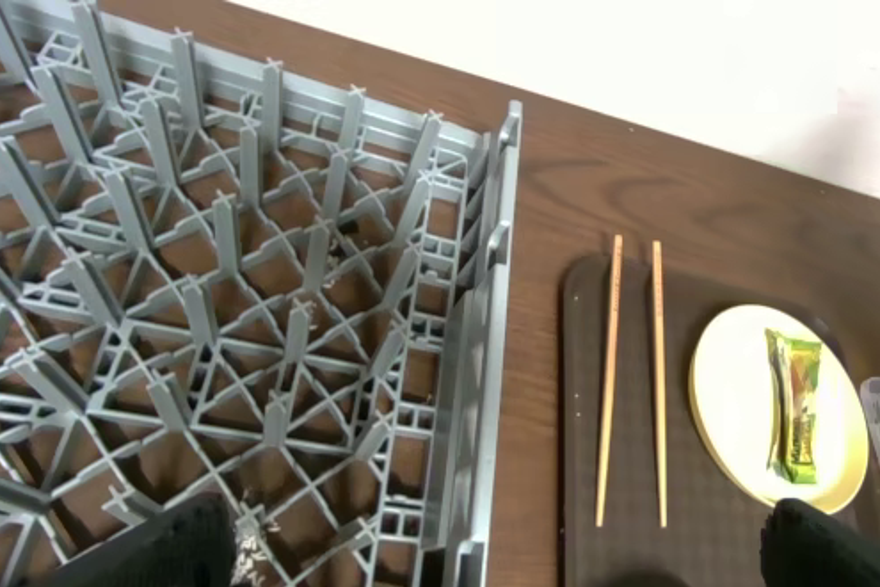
**Question:** Which side of centre, left or right, is the only one the part of the grey dish rack seen at [221, 232] is absent from? Answer in JSON.
**Answer:** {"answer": "right"}

**Question:** From the wrist camera's view, which side of the wooden chopstick seen at [616, 255] faces toward the gripper: right or left? Answer in JSON.
**Answer:** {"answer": "left"}

